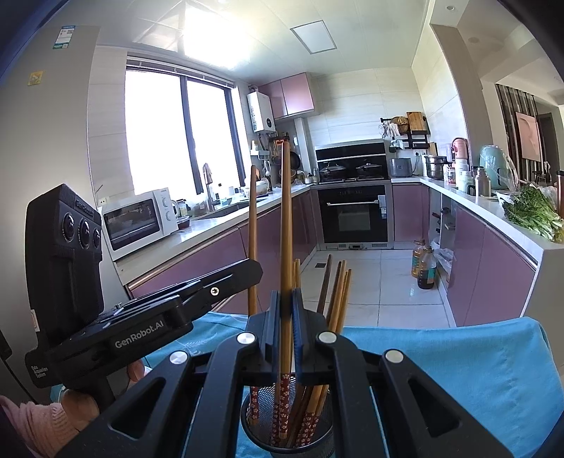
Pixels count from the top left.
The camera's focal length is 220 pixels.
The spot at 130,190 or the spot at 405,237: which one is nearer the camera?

the spot at 130,190

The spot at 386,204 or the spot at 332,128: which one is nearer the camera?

the spot at 386,204

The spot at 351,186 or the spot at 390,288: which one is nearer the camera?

the spot at 390,288

